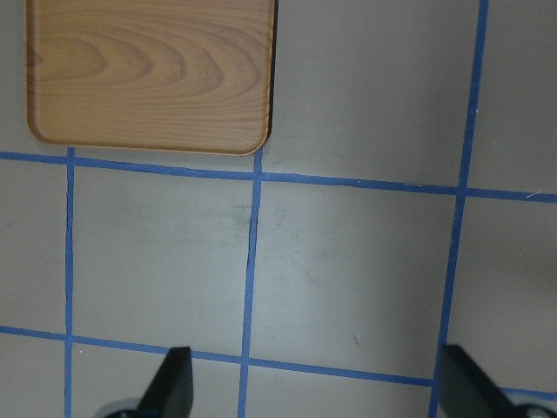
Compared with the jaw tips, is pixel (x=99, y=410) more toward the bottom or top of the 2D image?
Bottom.
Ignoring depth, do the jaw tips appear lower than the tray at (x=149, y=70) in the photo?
Yes.
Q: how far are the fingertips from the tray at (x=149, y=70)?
Approx. 43.3 centimetres.
